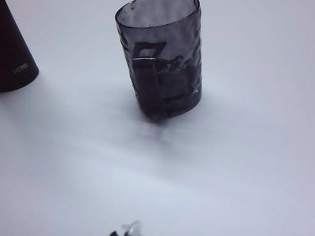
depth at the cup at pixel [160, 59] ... 0.248 metres
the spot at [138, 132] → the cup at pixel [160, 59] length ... 0.076 metres
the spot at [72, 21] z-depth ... 0.534 metres
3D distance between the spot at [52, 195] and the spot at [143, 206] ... 0.082 metres
